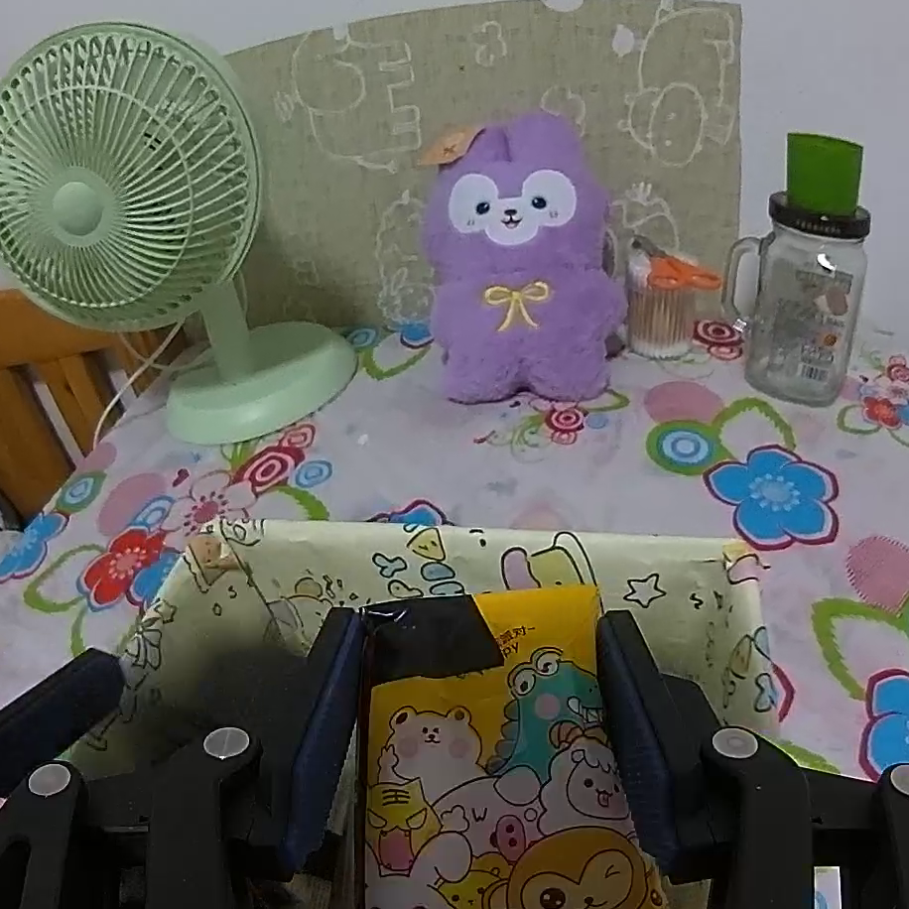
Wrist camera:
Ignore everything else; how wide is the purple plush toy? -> Approx. 12.0 centimetres.
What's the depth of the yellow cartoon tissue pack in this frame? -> Approx. 8.0 centimetres.
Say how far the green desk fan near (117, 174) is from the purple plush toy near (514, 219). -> Approx. 25.9 centimetres.
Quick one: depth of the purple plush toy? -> Approx. 39.3 centimetres.
